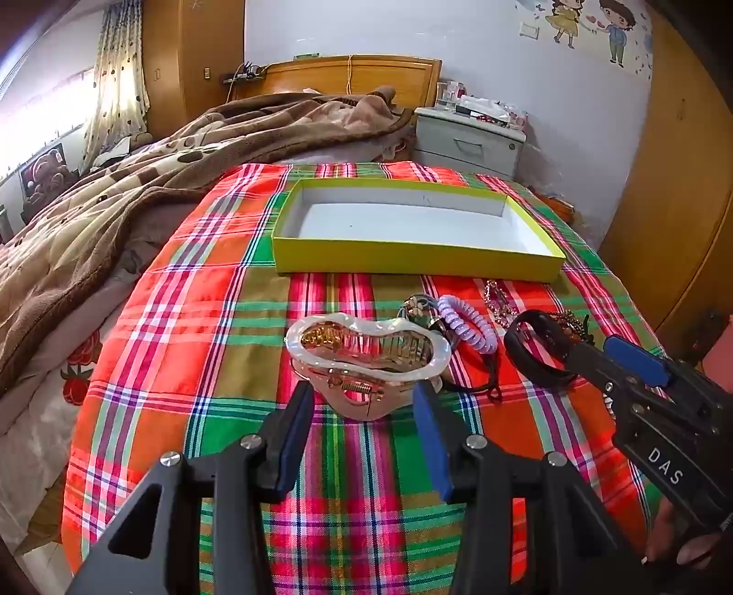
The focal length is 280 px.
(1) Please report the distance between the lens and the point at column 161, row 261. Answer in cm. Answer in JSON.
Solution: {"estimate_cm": 24.2}
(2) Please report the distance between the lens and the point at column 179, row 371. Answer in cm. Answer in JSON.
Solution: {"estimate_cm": 16.0}
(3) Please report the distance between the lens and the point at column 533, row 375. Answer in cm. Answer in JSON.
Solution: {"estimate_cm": 16.5}
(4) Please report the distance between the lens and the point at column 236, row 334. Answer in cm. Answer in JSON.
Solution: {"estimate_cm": 18.8}
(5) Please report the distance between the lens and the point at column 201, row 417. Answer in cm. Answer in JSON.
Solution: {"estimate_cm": 14.0}
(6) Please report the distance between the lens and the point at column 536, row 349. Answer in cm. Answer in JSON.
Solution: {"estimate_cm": 19.3}
